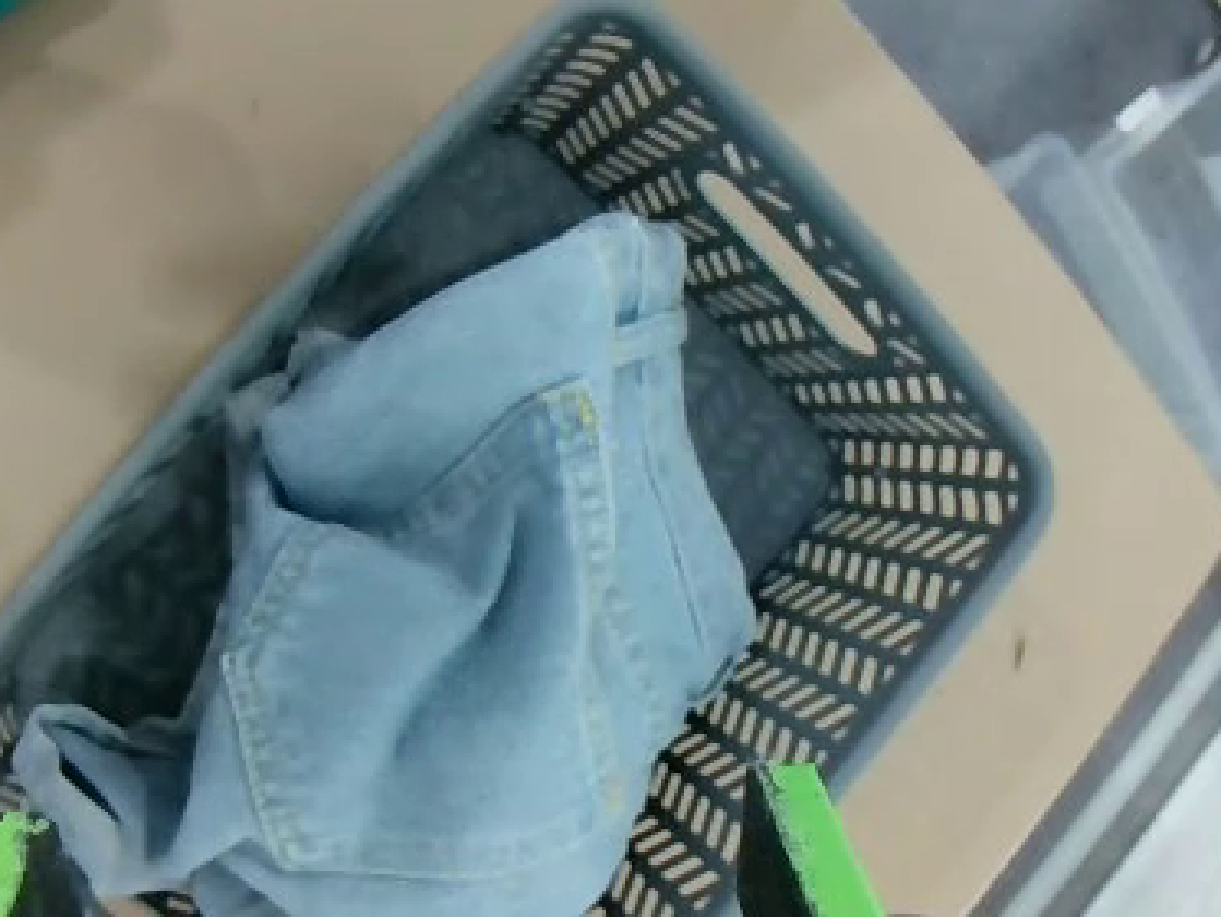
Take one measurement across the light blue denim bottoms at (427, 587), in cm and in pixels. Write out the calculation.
Real span ≈ 15.0 cm
Edge pixels: (246, 467), (667, 745)
Apparent span = √((667 - 246)² + (745 - 467)²) = 505 px
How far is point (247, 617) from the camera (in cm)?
30.6
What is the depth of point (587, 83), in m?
0.356
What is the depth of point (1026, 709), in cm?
52.4
